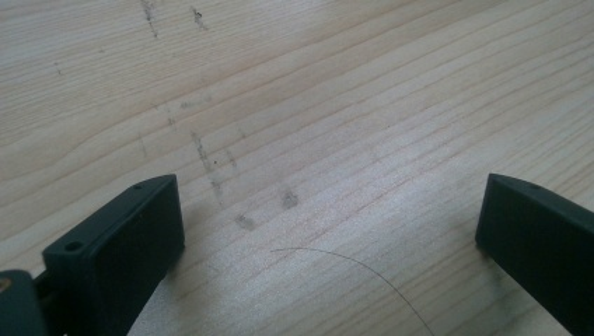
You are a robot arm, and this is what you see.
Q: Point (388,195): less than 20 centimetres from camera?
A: Yes.
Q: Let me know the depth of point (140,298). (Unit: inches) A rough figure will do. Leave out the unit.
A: 3
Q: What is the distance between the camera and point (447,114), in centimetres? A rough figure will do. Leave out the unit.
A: 13
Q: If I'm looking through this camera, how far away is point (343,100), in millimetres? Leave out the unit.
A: 132
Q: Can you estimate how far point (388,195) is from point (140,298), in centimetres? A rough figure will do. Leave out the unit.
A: 9
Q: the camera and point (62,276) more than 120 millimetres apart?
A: No.
